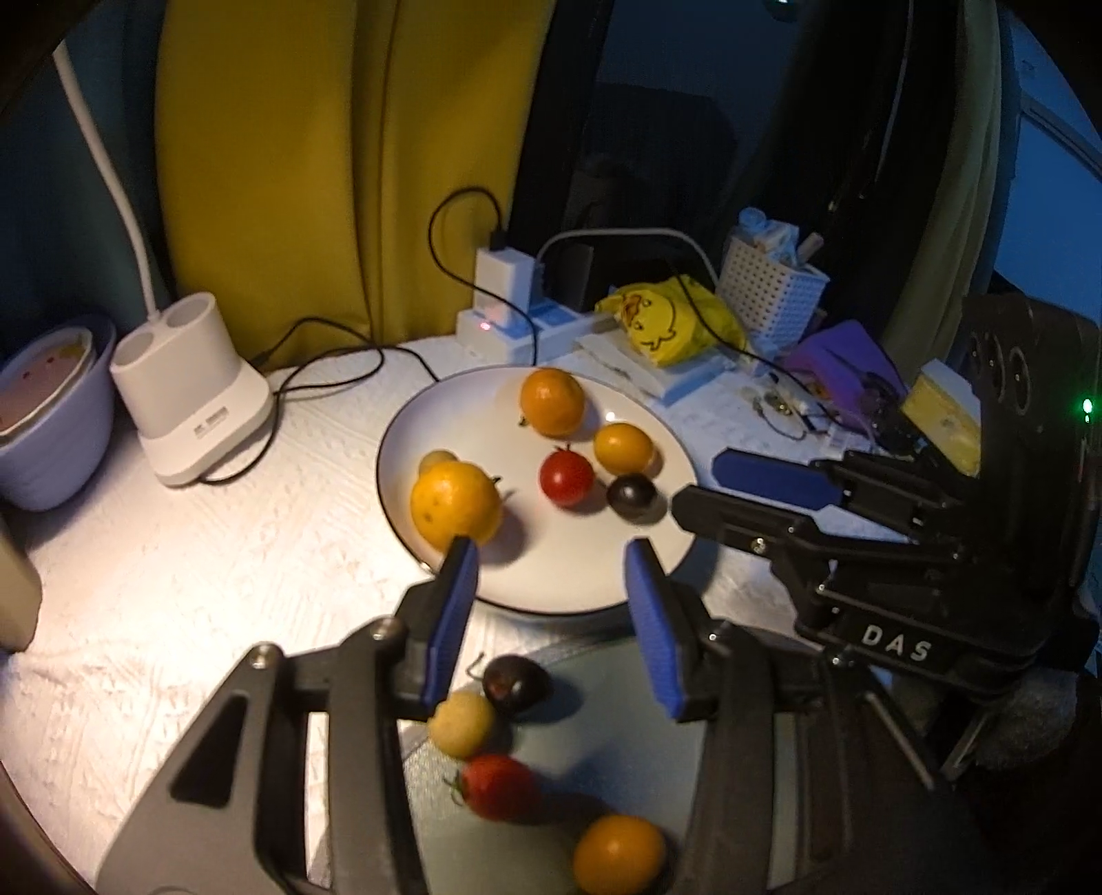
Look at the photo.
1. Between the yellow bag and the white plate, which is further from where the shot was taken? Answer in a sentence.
Between the yellow bag and the white plate, the one that lies farther from the camera is the yellow bag.
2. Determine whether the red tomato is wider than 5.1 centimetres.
Nope.
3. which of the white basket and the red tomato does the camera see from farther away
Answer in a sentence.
Of the two, the white basket and the red tomato, the farther is the white basket.
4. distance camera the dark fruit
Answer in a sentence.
The depth of the dark fruit is 13.9 centimetres.
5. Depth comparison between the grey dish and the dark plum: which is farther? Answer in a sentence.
For the grey dish versus the dark plum, the deeper object is the dark plum.
